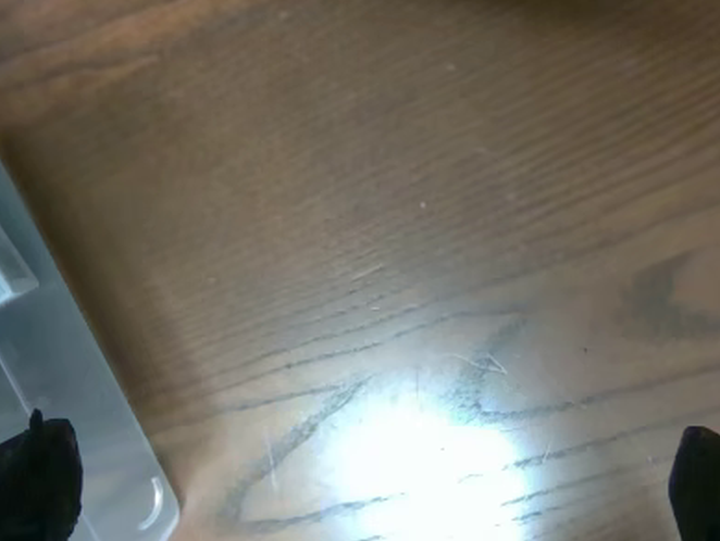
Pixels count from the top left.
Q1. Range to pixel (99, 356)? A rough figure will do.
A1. 31 cm.

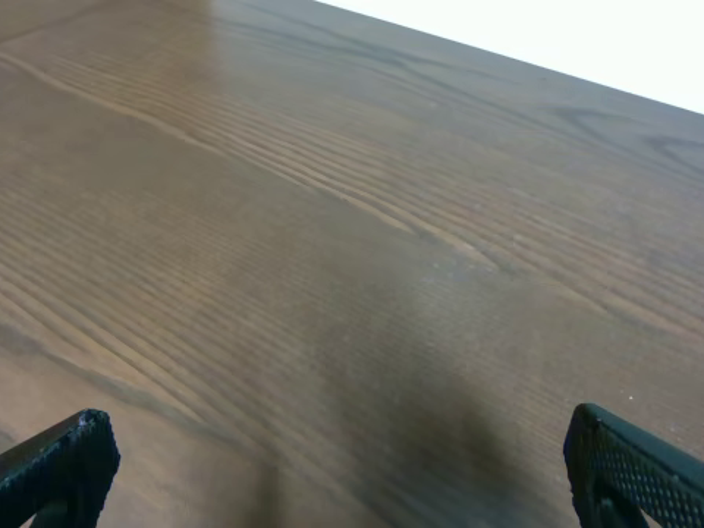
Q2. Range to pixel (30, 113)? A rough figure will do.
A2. 37 cm.

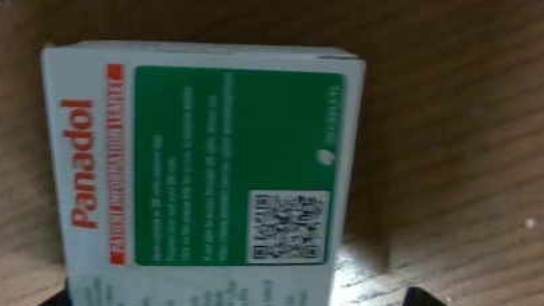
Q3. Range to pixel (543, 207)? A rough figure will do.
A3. 11 cm.

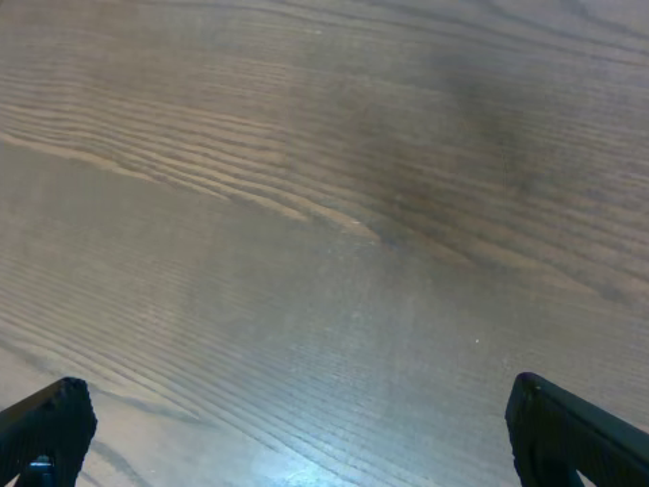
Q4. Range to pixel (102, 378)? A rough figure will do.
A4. 36 cm.

